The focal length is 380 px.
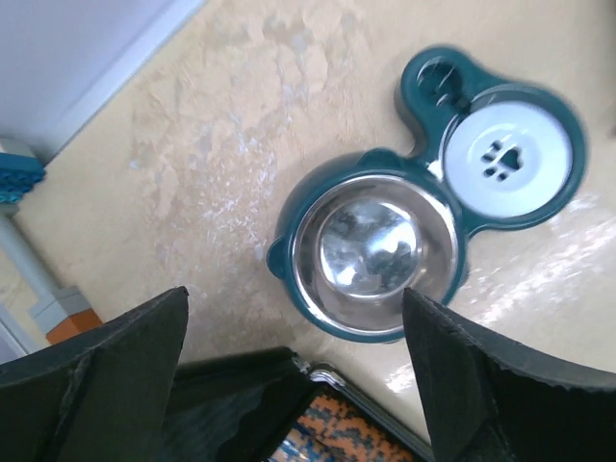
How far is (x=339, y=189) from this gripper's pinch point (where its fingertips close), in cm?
13.1

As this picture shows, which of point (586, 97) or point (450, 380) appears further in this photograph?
point (586, 97)

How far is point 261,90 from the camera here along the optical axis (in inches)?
13.40

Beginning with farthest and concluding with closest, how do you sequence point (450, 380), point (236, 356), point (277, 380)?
point (277, 380) > point (236, 356) > point (450, 380)

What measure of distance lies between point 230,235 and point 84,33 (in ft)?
0.711

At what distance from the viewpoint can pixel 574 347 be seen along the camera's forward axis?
1.053ft

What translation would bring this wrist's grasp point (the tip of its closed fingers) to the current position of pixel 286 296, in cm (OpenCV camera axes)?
(-1.8, 3.4, 20.1)

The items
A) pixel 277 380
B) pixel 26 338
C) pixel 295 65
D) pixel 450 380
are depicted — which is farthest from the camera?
pixel 26 338

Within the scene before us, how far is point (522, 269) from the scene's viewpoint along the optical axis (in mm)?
322

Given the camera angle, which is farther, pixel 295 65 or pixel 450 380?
pixel 295 65

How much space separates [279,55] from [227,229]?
0.165 m

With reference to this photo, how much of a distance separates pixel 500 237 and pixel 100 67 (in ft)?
1.322

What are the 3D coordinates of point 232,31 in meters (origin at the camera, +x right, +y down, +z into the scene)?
(-0.075, -0.186, 0.340)

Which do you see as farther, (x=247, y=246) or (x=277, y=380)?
(x=247, y=246)

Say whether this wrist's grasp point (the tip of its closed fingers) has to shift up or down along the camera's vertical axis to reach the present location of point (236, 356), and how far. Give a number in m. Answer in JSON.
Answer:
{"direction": "down", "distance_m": 0.056}

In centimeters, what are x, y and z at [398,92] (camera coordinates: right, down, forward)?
(6.7, -11.2, 29.7)

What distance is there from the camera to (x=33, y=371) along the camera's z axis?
71 mm

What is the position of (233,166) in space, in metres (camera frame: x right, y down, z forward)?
(-0.075, -0.062, 0.348)

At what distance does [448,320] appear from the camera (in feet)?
0.347

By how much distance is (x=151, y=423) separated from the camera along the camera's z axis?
113mm

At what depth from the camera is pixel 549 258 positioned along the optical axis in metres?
0.319

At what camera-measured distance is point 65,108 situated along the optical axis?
368 millimetres

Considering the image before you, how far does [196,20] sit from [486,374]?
379mm

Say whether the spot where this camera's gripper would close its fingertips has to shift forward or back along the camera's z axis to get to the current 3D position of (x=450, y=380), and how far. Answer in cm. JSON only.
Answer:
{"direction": "back", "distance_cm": 5.2}

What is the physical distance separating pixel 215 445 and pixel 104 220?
234mm

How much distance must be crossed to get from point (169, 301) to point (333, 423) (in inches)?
9.01

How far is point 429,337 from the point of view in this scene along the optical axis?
113mm
